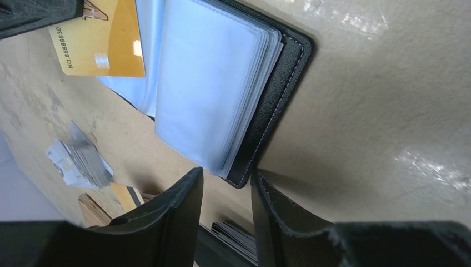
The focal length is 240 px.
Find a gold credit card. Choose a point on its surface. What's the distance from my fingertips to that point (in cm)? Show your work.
Where the fingertips would meet: at (226, 175), depth: about 14.8 cm
Gold credit card: at (95, 39), depth: about 14.9 cm
Ahead = object depth - fingertip depth = 14.9 - 14.8 = 0.1 cm
Right of the fingertips: about -8.2 cm
Down from the fingertips: about -8.5 cm
Total distance = sqrt(ahead^2 + right^2 + down^2) = sqrt(0.1^2 + (-8.2)^2 + (-8.5)^2) = 11.8 cm
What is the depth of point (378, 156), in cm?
10.6
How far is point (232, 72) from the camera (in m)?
0.114
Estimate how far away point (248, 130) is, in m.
0.133
